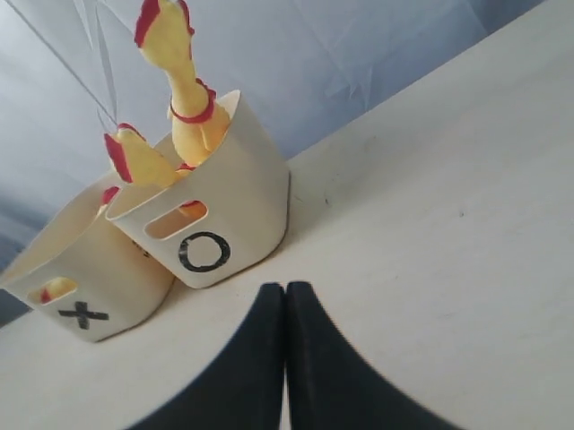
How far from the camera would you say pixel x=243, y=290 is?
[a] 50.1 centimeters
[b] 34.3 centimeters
a
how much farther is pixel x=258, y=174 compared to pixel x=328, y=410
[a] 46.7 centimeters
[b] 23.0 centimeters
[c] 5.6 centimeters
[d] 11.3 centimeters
a
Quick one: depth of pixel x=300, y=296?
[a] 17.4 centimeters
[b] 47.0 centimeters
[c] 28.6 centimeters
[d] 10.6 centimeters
d
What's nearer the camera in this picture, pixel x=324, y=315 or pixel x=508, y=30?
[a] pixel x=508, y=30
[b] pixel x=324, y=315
b
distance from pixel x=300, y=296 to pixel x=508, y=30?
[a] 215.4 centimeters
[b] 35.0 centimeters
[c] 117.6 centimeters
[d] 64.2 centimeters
d
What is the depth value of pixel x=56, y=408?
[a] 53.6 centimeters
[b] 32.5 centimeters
a
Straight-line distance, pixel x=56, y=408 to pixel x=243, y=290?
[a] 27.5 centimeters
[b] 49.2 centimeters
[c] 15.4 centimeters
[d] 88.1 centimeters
a
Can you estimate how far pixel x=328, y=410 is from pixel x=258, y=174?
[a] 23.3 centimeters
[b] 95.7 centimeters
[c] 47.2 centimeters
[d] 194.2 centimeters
c
